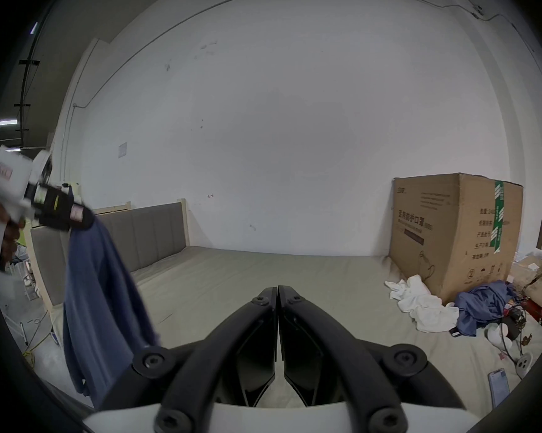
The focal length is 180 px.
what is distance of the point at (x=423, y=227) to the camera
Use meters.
From the viewpoint of this photo, the point at (x=423, y=227) is 0.568 m away.

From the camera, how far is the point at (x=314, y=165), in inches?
The estimated depth of the point at (x=314, y=165) from the camera is 40.5 in.

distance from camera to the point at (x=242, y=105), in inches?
The point at (x=242, y=105) has a depth from the camera of 42.9 in.

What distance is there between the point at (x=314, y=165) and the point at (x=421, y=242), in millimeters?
In the real scene, the point at (x=314, y=165) and the point at (x=421, y=242) are separated by 736 mm, point to point.

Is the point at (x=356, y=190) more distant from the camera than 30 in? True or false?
True.

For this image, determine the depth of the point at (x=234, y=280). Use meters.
The point at (x=234, y=280) appears at a camera distance of 0.802 m.

